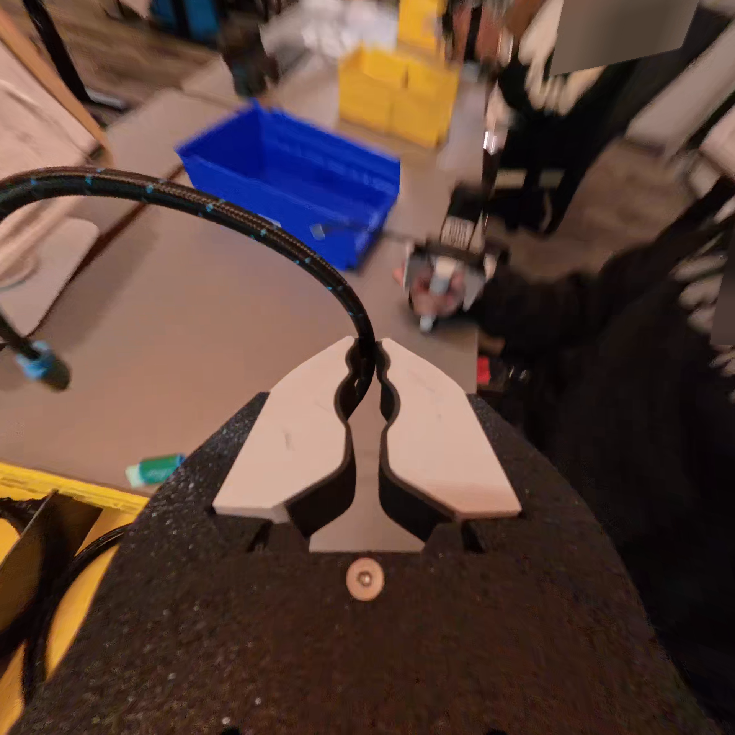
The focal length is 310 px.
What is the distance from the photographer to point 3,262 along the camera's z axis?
29.8cm

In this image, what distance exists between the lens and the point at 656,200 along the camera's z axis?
2.566 meters

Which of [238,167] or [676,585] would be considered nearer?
[676,585]

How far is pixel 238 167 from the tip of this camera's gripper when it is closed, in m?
0.596

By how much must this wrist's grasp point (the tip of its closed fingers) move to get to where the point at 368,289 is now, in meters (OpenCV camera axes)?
(0.003, -0.117, 0.364)

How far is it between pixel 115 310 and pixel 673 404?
26.63 inches

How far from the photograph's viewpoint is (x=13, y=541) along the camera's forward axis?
0.916 ft

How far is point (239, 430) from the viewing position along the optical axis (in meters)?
0.081

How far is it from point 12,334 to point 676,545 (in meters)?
0.552

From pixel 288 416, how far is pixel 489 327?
0.480 meters

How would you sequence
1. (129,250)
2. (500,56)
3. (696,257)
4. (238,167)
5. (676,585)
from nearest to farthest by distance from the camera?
(676,585), (696,257), (129,250), (238,167), (500,56)

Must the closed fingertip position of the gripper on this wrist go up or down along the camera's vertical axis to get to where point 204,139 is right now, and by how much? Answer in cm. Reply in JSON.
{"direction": "up", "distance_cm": 34.0}

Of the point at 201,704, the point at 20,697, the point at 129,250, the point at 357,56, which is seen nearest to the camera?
the point at 201,704

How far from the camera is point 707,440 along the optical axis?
298 millimetres

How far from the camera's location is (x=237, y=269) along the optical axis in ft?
1.577

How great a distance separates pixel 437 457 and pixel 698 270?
447 millimetres

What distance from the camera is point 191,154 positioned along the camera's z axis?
46.1cm

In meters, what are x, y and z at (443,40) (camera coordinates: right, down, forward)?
(0.267, -1.147, 1.080)

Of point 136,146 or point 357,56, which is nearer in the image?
point 136,146

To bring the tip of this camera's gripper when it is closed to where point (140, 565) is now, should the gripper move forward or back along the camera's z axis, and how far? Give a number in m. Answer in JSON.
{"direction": "back", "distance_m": 0.089}

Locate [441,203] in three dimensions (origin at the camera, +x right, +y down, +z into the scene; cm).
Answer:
(16.1, -35.5, 66.8)

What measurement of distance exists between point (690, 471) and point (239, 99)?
1.076 m

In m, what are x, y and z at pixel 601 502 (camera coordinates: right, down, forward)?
(0.282, 0.163, 0.372)

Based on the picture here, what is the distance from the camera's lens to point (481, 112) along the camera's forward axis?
3.143ft

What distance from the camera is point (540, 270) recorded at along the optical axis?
1.817 metres

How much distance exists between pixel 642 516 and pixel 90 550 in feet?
1.813

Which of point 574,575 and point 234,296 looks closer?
point 574,575
